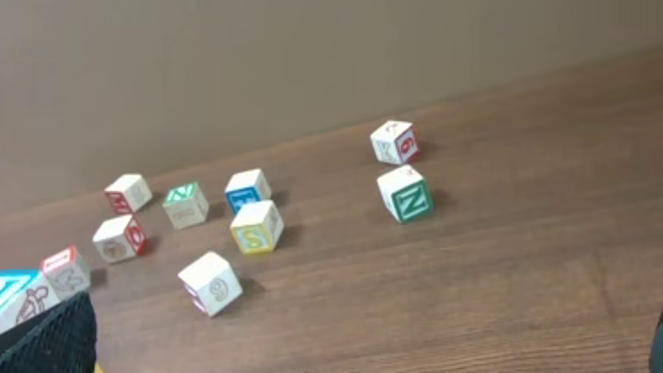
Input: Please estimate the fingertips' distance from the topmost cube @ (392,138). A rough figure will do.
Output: Around 436 mm to the topmost cube @ (392,138).
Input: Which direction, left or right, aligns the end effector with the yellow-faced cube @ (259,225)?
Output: Left, that's it.
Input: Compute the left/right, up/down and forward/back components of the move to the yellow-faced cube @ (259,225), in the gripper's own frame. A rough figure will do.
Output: It's 94 mm to the left, 200 mm down and 314 mm forward.
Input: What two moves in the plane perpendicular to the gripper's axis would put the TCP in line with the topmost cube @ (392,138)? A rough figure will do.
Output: To line the gripper up with the topmost cube @ (392,138) in its own frame, it should move 14 mm to the right and 165 mm down.
